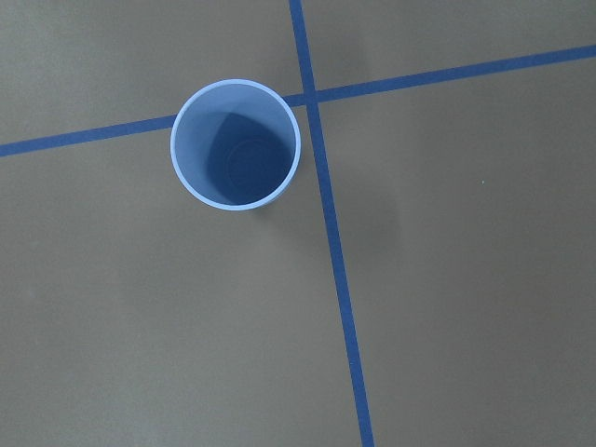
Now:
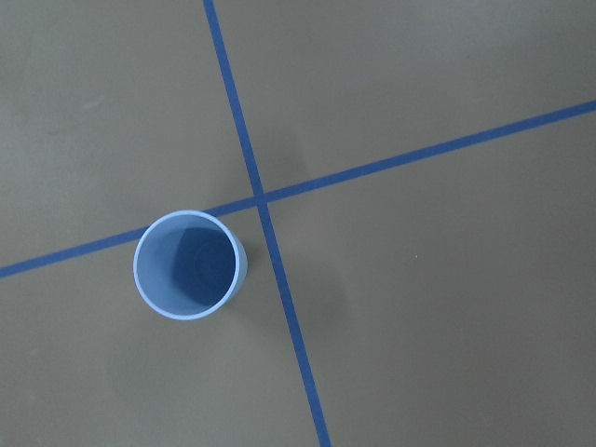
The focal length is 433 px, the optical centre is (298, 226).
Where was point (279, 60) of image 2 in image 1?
out of view
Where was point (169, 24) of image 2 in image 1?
out of view
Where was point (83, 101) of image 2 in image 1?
out of view
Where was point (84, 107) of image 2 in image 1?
out of view
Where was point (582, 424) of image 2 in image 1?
out of view
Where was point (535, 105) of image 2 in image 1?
out of view
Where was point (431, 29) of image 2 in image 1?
out of view
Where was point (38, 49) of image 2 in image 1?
out of view
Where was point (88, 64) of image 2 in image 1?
out of view
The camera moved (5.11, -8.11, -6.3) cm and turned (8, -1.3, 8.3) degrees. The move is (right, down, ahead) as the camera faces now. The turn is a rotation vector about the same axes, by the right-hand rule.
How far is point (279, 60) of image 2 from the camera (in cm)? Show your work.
Same point in image 1: out of view, so can't triangulate
Depth ≈ 42.9 cm
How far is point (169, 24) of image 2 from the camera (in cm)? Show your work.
Same point in image 1: out of view, so can't triangulate
Depth ≈ 44.0 cm
